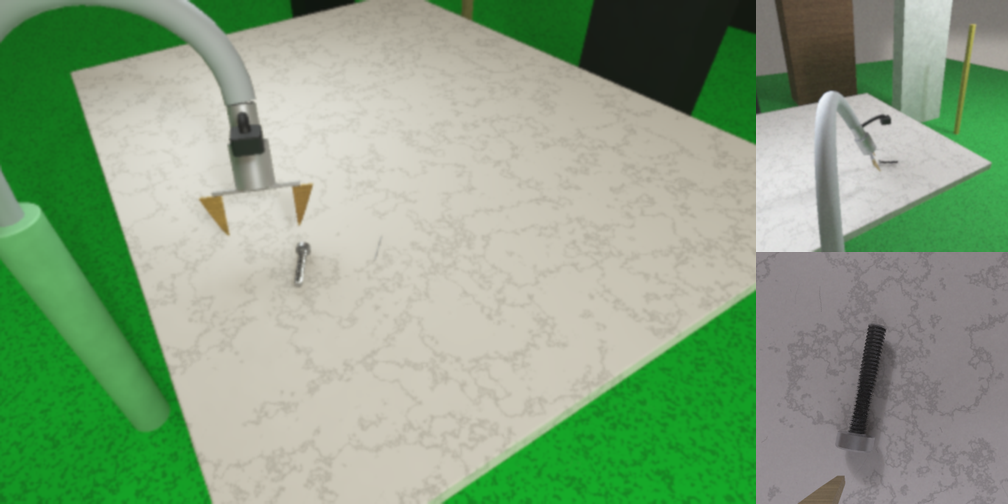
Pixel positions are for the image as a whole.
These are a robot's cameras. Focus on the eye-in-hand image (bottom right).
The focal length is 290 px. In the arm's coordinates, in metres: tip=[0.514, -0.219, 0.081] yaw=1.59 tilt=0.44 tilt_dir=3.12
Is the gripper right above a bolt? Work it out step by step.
Bolt: pixel (867, 381)
Where the gripper would land: (936, 465)
Gap right in the image ≈ -0.043 m
Gap up in the image ≈ 0.053 m
Image right, in the arm's axes = (cos(yaw), sin(yaw)) = (cos(1.59), sin(1.59)) = (-0.019, 1.000)
Image up, in the arm's axes = (-sin(yaw), cos(yaw)) = (-1.000, -0.019)
Move = gap right × image right + gap up × image up = -0.043 × (-0.019, 1.000) + 0.053 × (-1.000, -0.019) = (-0.052, -0.044) m
New position = tip + move = (0.514, -0.219) + (-0.052, -0.044) = (0.462, -0.263) m
Length of the move = √((-0.052)² + (-0.044)²) = 0.068 m
Lined up (within 0.02 m)? 0.068 ≥ 0.02, so no
